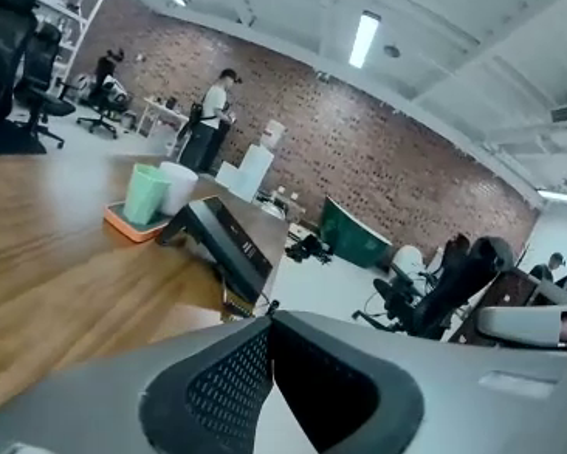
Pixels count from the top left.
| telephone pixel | (230, 239) |
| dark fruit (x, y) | dark fruit not visible |
